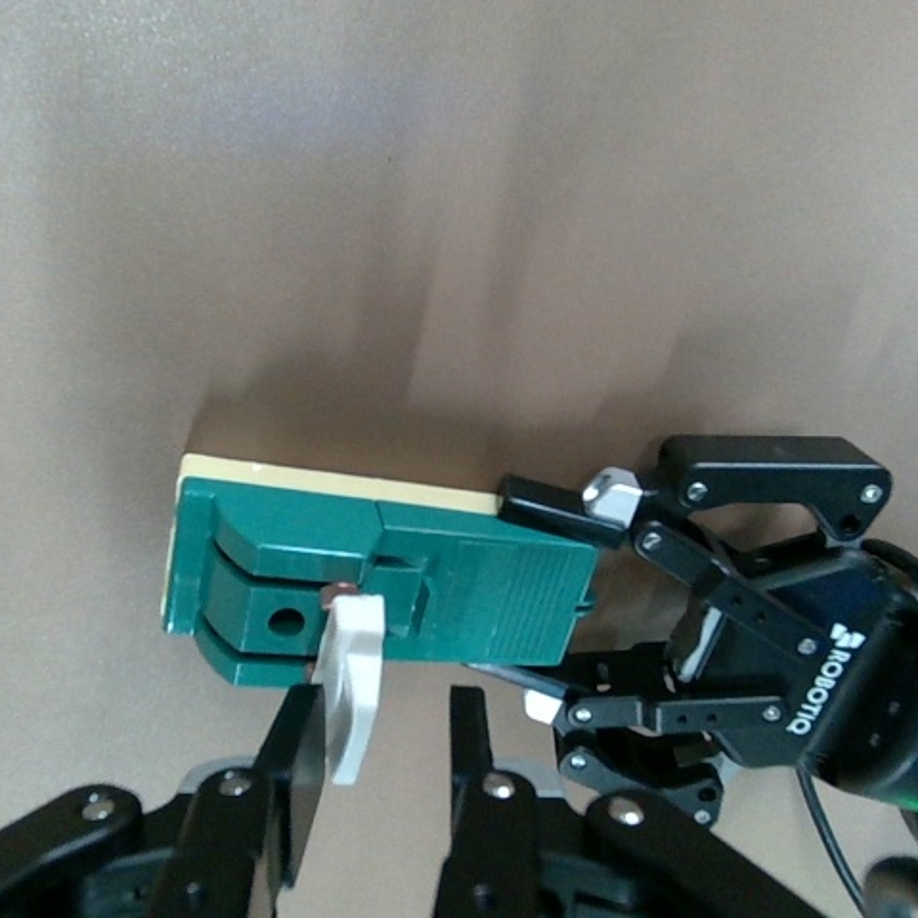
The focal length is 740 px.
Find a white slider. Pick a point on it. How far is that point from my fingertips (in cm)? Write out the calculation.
Where the fingertips would meet: at (392, 731), depth ≈ 16.4 cm
White slider: at (352, 641), depth ≈ 15.5 cm
Ahead = object depth − fingertip depth = 15.5 − 16.4 = -0.9 cm
Right of the fingertips ≈ -0.8 cm
Down from the fingertips ≈ -2.2 cm
Straight-line distance = √(ahead² + right² + down²) = √((-0.9)² + (-0.8)² + (-2.2)²) = 2.5 cm
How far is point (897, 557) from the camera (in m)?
0.22
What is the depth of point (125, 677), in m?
0.23
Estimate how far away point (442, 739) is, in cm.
26.8
